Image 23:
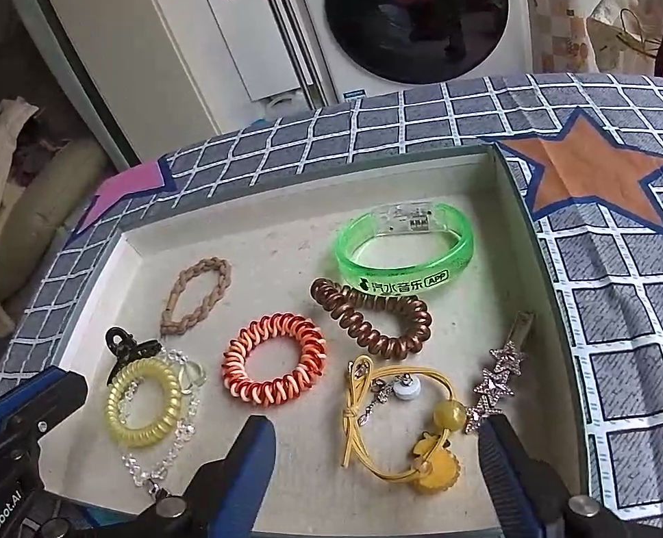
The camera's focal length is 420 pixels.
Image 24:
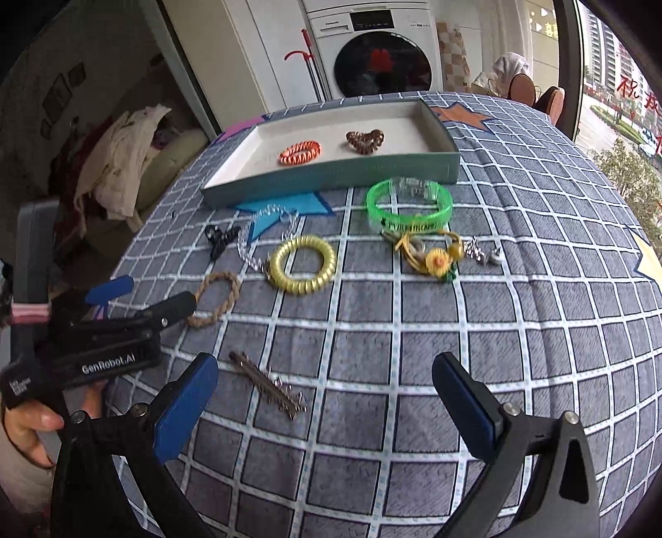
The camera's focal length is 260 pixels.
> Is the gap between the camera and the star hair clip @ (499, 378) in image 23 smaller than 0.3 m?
yes
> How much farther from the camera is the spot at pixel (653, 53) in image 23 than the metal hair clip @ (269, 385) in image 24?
0.426 m
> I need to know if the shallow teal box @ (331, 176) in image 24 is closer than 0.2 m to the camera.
no
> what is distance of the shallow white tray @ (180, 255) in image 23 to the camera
0.312 m
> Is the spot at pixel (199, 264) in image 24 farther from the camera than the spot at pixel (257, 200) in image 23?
no
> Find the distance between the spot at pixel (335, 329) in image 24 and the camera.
0.165 m
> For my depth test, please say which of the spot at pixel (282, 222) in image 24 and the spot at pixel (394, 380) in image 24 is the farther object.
the spot at pixel (282, 222) in image 24
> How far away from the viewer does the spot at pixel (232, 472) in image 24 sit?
0.120 m
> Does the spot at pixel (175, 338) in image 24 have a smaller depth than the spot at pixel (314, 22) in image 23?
yes
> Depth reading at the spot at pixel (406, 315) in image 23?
0.201 m
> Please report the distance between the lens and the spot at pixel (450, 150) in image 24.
0.218 m
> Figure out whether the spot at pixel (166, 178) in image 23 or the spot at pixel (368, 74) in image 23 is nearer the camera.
the spot at pixel (166, 178) in image 23
